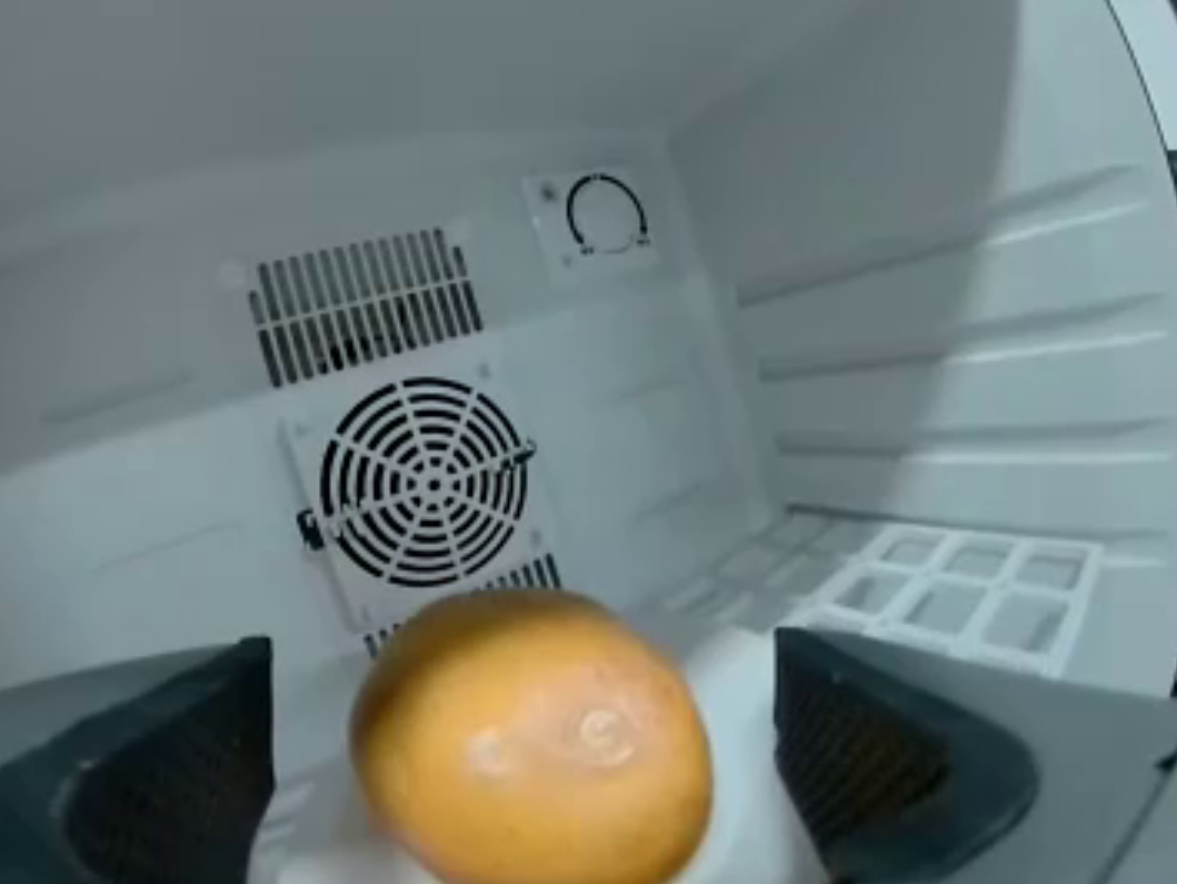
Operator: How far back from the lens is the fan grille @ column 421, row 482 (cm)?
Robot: 18.7 centimeters
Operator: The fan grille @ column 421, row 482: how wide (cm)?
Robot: 8.4 centimeters
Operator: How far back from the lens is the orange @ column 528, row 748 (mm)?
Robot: 76 millimeters
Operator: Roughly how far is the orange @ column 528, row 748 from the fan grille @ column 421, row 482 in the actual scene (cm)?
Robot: 12.2 centimeters
